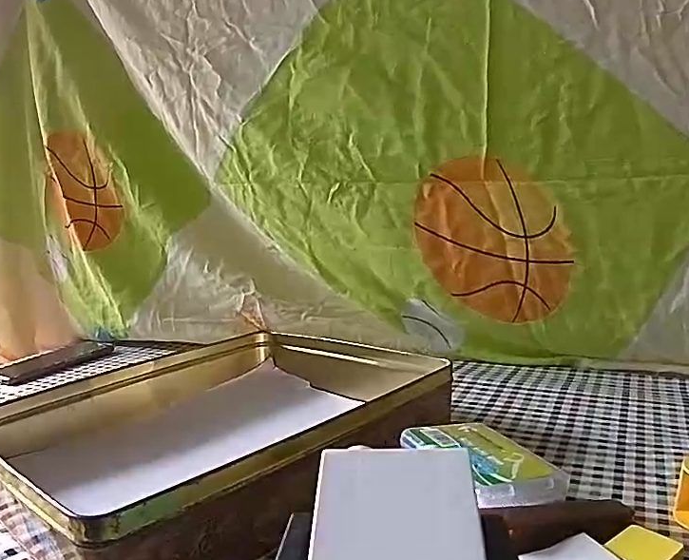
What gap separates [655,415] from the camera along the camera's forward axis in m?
0.408

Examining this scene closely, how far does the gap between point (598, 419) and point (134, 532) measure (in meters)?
0.350

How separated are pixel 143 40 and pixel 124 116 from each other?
0.098m

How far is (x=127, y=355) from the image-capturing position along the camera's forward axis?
0.675 m

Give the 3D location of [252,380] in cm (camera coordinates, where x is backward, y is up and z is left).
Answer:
(-48.8, -8.4, 7.9)

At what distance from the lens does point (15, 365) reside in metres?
0.621

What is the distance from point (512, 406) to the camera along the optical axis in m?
0.452

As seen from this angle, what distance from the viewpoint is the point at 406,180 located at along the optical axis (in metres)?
0.561

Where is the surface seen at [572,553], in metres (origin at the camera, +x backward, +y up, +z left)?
(-0.195, -0.104, -0.088)

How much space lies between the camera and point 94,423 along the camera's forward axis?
0.384 m

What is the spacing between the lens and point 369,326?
24.47 inches

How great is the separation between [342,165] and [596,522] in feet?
1.435

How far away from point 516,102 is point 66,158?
552mm

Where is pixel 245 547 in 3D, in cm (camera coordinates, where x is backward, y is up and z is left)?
(-24.2, -11.9, 4.7)

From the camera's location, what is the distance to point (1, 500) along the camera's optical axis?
0.252 metres

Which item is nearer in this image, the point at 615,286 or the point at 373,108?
the point at 615,286

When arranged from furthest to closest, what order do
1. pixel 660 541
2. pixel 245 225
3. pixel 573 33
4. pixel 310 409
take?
pixel 245 225 > pixel 573 33 > pixel 310 409 > pixel 660 541

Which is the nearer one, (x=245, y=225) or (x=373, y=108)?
(x=373, y=108)

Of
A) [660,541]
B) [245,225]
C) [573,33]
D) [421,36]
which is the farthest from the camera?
[245,225]

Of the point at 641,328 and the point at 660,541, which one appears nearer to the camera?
the point at 660,541

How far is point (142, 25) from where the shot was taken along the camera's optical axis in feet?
2.111

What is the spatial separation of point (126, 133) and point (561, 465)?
611mm

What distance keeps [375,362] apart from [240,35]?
0.397m
